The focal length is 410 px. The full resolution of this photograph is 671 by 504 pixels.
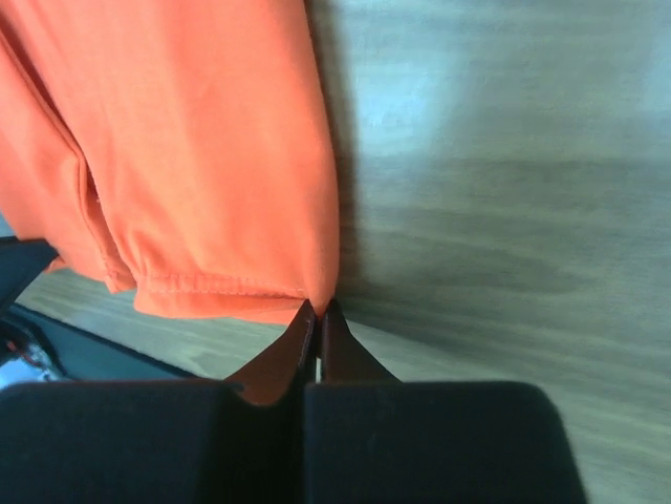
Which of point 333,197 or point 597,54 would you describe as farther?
point 333,197

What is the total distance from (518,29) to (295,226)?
76 mm

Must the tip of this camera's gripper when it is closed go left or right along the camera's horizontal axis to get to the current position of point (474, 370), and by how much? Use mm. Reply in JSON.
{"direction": "right", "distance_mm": 51}

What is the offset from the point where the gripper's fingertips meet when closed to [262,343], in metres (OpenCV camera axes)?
(-0.029, 0.022, 0.043)

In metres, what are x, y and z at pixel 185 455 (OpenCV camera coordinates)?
(-0.012, 0.015, 0.031)

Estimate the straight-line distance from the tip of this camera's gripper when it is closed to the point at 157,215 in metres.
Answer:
0.074

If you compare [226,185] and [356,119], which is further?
[226,185]

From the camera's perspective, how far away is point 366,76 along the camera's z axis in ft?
0.315

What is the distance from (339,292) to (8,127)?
0.158 meters

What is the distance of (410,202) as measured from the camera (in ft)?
0.360

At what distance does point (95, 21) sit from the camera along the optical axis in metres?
0.122

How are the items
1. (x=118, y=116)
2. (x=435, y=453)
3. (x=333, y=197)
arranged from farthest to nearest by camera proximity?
(x=118, y=116) > (x=333, y=197) > (x=435, y=453)

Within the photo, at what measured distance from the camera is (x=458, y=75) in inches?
3.39

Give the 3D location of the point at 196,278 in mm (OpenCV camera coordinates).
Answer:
(-58, 10, 169)

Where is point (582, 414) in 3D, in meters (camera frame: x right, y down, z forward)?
(0.074, 0.048, 0.123)

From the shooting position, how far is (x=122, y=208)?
16.7 cm

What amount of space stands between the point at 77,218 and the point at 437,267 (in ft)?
0.567

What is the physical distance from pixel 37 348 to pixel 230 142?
15.55 inches

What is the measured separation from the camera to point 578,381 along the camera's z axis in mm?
116

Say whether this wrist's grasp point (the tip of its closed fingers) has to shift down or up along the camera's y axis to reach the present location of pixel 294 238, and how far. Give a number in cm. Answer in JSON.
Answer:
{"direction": "up", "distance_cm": 2.4}

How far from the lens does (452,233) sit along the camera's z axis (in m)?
0.109

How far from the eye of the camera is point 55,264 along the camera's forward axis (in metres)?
0.242

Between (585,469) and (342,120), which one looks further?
(585,469)

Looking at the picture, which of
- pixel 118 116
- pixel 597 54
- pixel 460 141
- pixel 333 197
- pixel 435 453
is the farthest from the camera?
pixel 118 116

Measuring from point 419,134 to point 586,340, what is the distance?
0.069 meters

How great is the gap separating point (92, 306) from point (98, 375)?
0.119m

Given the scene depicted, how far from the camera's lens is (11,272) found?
0.223m
